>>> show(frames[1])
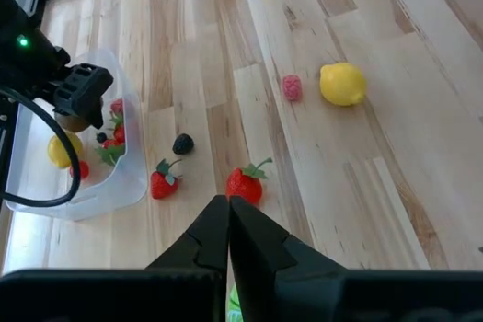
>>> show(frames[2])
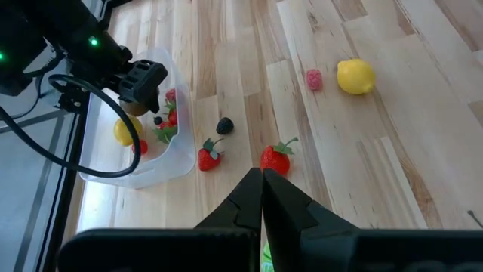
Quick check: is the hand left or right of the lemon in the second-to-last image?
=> left
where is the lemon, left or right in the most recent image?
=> right
